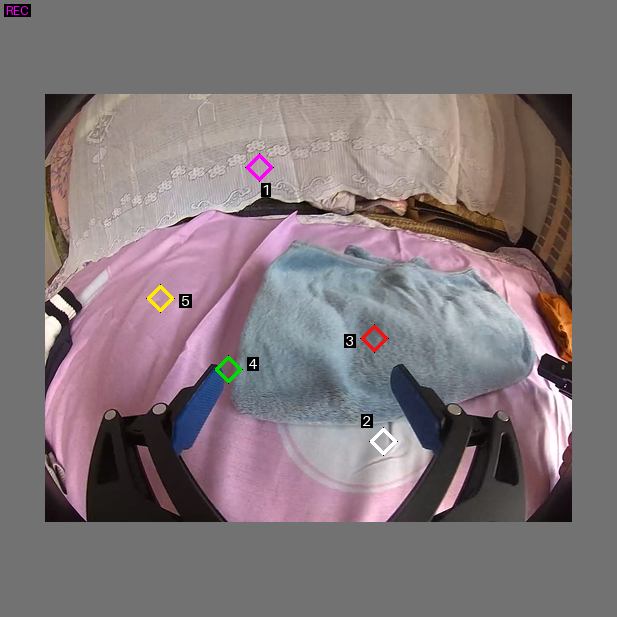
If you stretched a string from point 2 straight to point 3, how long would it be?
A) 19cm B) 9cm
B
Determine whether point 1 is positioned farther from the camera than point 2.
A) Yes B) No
A
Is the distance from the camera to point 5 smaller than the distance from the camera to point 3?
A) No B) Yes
A
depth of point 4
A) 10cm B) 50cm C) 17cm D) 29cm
C
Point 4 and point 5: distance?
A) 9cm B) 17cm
B
